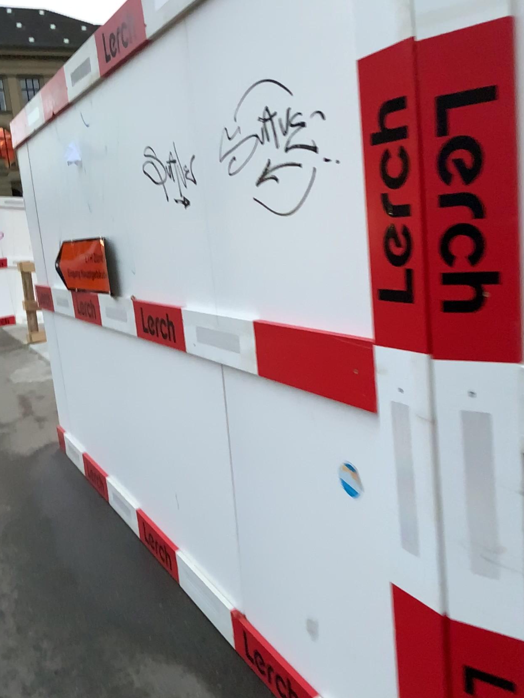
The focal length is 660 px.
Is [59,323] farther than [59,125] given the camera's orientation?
Yes

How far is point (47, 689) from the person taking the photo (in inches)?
82.4

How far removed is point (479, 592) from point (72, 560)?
2.19 meters

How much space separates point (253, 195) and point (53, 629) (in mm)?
1770

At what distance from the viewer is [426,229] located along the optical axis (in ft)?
3.56

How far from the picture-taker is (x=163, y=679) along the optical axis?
209cm

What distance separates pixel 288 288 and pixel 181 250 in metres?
0.66

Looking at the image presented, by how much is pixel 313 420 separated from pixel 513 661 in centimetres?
65

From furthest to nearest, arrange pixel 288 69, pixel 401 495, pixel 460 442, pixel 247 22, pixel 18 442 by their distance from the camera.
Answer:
1. pixel 18 442
2. pixel 247 22
3. pixel 288 69
4. pixel 401 495
5. pixel 460 442

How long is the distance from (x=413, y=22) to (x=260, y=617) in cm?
168

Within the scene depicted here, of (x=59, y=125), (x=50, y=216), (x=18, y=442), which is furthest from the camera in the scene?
(x=18, y=442)

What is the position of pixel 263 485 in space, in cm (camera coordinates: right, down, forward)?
(0, 39, 186)

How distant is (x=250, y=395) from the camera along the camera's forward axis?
5.99 ft

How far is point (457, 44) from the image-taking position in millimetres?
997

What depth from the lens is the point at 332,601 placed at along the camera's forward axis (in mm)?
1627

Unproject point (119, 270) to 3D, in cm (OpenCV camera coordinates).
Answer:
(-59, -33, 275)

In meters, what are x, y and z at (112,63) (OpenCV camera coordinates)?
(-0.51, -0.98, 2.29)

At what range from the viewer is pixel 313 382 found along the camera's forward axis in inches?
58.7

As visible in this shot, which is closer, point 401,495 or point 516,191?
point 516,191

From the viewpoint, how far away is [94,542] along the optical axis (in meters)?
3.08

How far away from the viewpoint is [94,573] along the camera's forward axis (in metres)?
2.79

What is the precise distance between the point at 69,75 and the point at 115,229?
30.5 inches

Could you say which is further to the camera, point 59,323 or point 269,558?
point 59,323
